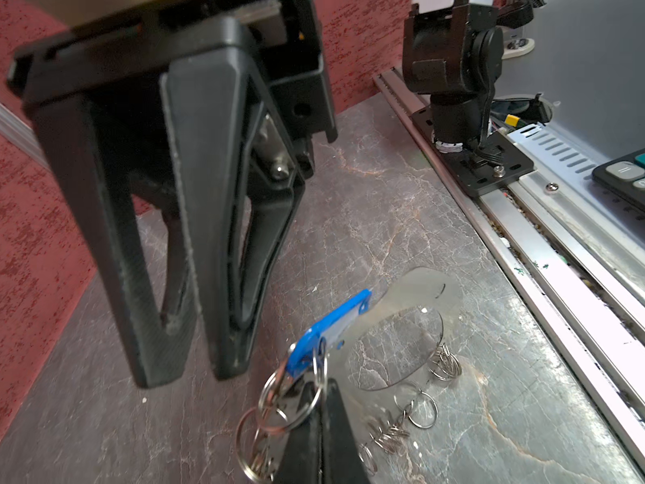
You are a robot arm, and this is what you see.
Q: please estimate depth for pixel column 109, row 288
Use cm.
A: 7.4 cm or so.
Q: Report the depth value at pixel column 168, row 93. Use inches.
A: About 2.8 in.
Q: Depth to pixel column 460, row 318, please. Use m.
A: Roughly 0.242 m.
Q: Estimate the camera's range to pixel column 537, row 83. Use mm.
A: It's 374 mm away.
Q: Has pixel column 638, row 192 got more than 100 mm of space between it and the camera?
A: Yep.
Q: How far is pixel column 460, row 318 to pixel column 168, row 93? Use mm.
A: About 256 mm.
